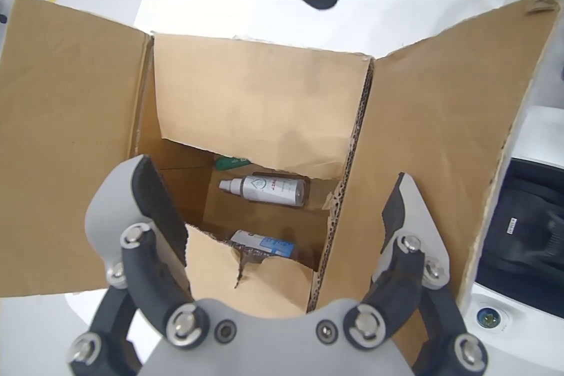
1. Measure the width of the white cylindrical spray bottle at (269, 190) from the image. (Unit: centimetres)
About 4.0 cm across.
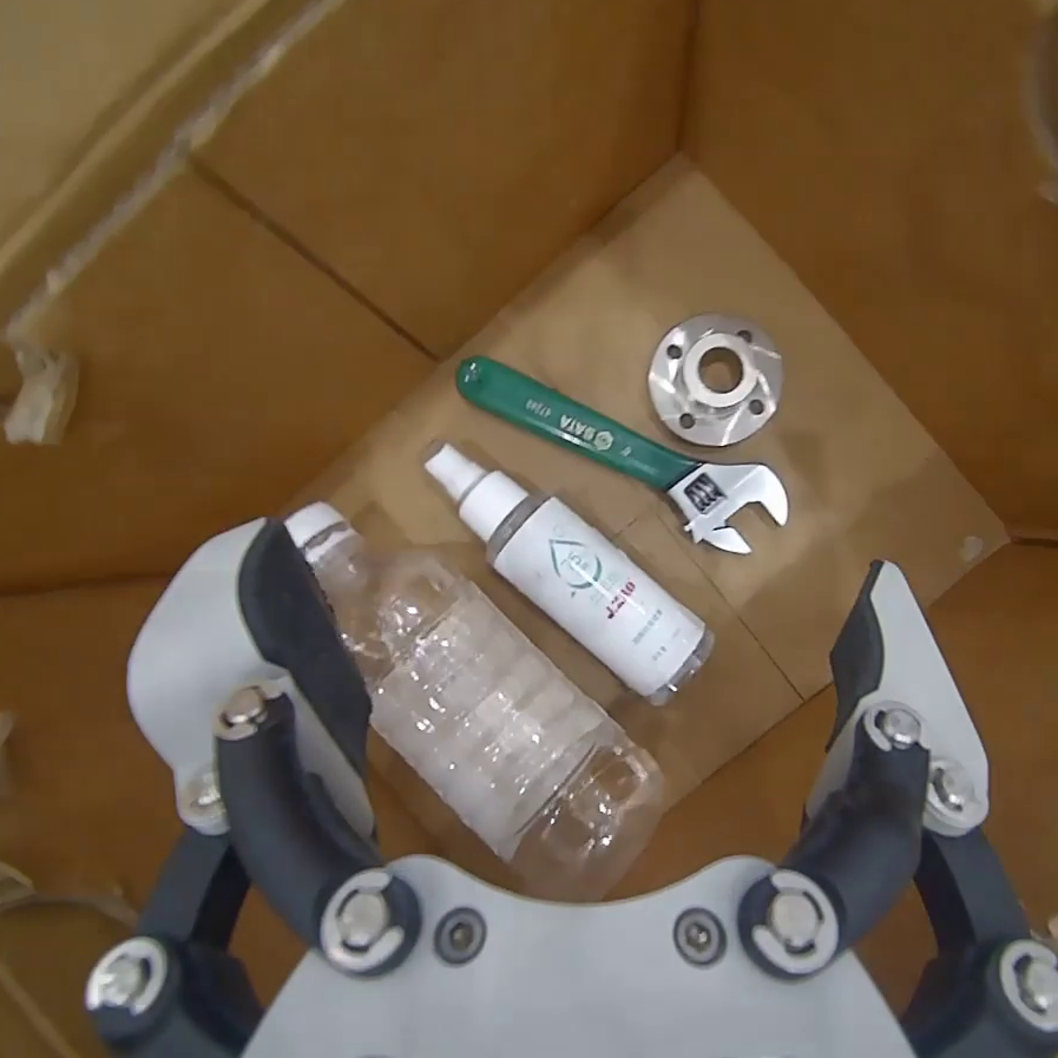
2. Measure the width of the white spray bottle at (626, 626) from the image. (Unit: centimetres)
About 3.9 cm across.
